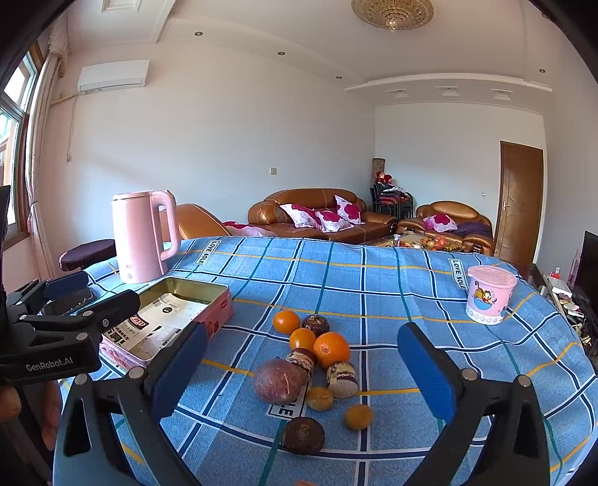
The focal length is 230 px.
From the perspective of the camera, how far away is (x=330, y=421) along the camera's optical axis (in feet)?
0.585

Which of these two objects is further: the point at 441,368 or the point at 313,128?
the point at 313,128

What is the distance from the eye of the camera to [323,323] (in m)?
0.314

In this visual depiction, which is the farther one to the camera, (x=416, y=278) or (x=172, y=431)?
(x=416, y=278)

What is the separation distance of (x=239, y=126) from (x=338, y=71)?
1.925 m

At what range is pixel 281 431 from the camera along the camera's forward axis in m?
0.167

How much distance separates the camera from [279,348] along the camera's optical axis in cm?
28.5

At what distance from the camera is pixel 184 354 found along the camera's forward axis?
0.079m

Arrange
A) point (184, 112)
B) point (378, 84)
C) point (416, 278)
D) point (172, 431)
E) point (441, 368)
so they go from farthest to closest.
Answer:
point (378, 84), point (184, 112), point (416, 278), point (172, 431), point (441, 368)

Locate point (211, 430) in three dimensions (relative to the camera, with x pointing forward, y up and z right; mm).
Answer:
(158, -162, -85)

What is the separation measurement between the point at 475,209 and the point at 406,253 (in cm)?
385.1

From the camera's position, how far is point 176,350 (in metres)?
0.077

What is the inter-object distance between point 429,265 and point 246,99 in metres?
2.867

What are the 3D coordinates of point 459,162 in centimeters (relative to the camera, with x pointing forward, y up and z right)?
(307.9, 167.9, 278.8)

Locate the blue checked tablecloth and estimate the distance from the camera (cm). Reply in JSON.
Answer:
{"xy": [392, 292], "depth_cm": 42.5}

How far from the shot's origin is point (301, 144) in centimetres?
302.8

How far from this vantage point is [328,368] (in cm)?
22.9

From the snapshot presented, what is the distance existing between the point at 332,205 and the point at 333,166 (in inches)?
33.32
